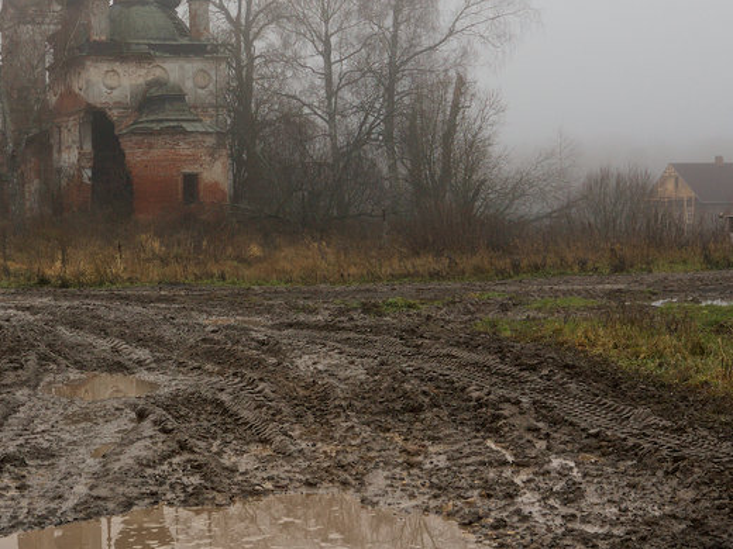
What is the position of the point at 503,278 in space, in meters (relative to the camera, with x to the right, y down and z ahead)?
(2.49, 0.06, 21.95)

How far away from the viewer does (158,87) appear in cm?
3948

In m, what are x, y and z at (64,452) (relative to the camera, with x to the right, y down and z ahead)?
(-2.00, 1.18, 7.63)

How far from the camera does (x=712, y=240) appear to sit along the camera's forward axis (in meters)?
27.0

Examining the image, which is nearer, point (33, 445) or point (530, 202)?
point (33, 445)

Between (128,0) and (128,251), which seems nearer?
(128,251)

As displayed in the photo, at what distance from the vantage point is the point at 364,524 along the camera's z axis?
6.09m

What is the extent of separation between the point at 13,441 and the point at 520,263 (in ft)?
53.6

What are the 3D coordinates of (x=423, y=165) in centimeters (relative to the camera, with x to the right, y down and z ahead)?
(166, -327, 3534)

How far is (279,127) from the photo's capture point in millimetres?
43298

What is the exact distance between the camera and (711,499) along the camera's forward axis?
6.40 metres

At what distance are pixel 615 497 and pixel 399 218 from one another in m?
28.3

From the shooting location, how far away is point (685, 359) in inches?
404

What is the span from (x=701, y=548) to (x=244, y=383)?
5172mm

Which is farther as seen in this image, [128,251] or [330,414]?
[128,251]

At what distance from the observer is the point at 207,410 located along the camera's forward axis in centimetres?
900

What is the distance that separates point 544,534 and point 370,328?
794 cm

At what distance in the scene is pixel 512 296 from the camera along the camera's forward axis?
17.3 metres

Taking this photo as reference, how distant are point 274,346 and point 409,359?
64.8 inches

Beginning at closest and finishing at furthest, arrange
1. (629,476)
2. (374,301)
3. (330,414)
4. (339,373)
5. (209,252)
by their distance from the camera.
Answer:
(629,476), (330,414), (339,373), (374,301), (209,252)

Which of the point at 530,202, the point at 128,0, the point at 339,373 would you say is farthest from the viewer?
the point at 128,0

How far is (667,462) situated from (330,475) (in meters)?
1.98

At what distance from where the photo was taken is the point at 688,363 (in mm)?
10012
